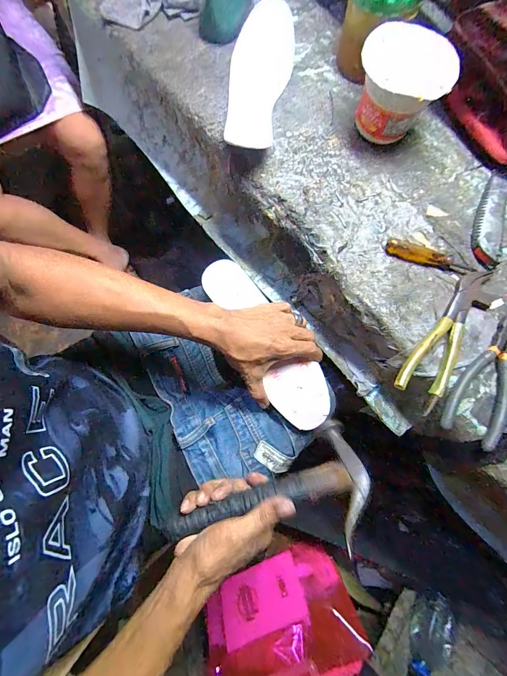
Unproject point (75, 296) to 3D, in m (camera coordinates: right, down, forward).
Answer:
(-0.189, -0.045, 0.314)

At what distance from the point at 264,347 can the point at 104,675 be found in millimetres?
345

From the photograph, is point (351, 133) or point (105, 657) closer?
point (105, 657)

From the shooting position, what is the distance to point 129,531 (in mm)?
362

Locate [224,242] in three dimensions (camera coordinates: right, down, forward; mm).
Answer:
(-51, -167, 518)

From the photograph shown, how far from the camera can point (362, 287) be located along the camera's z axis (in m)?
0.376

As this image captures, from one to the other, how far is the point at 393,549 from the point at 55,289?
0.918 metres

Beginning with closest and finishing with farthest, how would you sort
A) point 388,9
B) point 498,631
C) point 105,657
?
1. point 105,657
2. point 388,9
3. point 498,631

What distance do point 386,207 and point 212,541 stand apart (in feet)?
1.479

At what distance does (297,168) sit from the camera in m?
0.408

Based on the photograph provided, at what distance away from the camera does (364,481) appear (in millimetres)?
313

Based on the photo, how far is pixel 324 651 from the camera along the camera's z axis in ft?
2.233

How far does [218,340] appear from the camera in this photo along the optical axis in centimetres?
36.6

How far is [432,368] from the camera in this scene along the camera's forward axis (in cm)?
35.5

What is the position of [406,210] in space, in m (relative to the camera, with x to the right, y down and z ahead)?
(0.207, -0.173, 0.400)

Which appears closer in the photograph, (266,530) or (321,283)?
(266,530)

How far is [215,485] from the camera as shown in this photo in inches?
13.77

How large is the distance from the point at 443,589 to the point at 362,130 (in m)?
0.912

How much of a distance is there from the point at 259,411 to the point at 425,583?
0.626m

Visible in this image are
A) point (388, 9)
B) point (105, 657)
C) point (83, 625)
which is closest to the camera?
point (105, 657)

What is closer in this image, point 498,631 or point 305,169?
point 305,169

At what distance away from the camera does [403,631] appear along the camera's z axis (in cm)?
62.0

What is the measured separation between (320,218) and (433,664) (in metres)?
0.837
